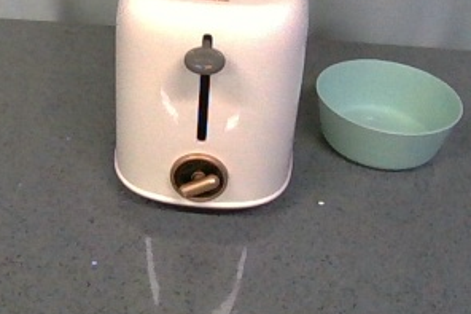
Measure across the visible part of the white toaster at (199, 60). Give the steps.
Actual span ≈ 12.1 cm
Edge pixels: (116, 55), (303, 67)
Apparent span = √((303 − 116)² + (67 − 55)²) = 187 px
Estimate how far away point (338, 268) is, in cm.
42.1
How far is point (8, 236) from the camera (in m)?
0.440
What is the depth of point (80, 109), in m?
0.587
